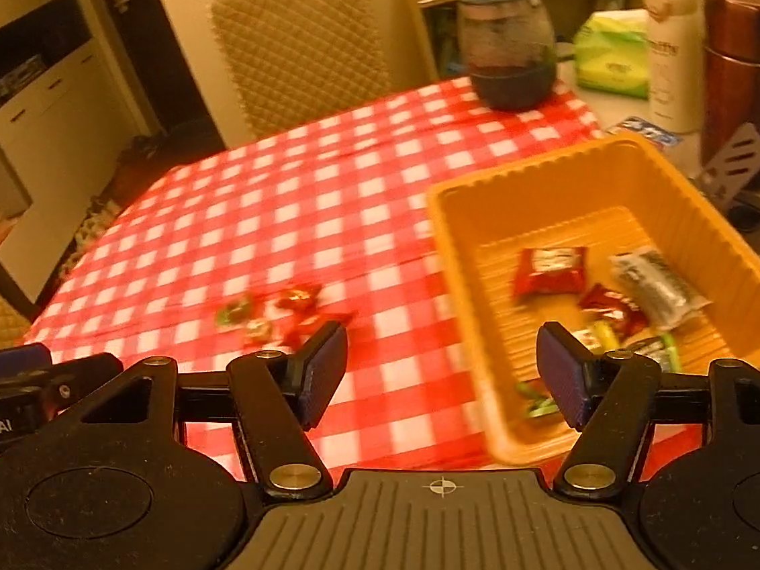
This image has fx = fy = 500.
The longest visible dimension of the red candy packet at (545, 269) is 57 millimeters.
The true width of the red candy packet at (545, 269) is 38 millimeters.
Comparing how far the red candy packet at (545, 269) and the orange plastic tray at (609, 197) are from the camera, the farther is the orange plastic tray.
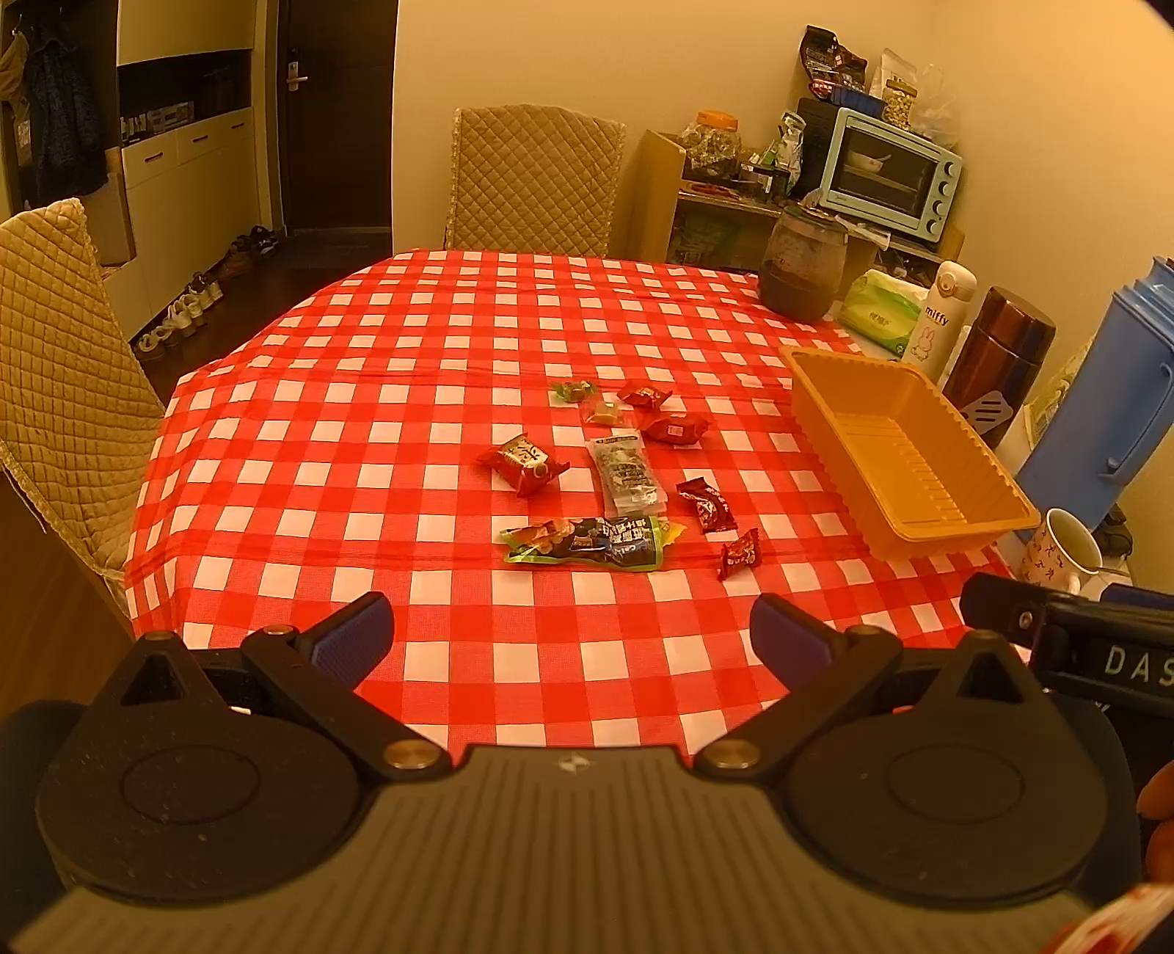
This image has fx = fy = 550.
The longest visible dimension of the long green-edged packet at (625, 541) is 114 millimeters.
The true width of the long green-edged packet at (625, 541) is 33 millimeters.
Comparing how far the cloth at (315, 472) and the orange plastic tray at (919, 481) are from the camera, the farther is the orange plastic tray.
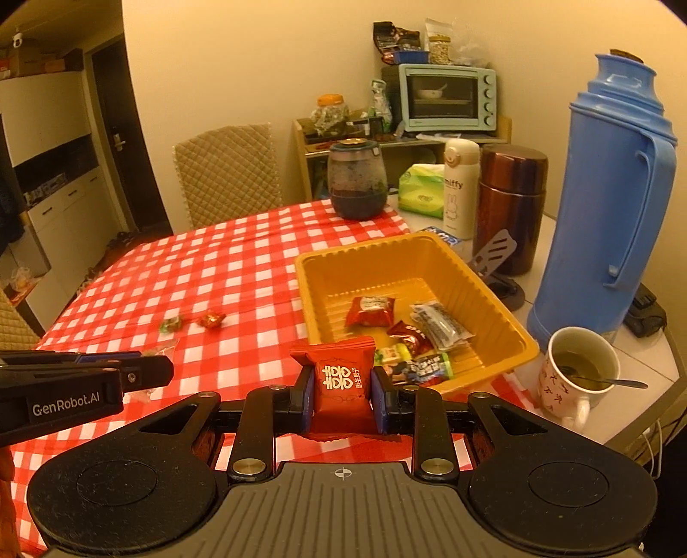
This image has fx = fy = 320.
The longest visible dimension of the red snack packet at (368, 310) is 57 millimeters.
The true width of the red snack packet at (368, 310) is 37 millimeters.
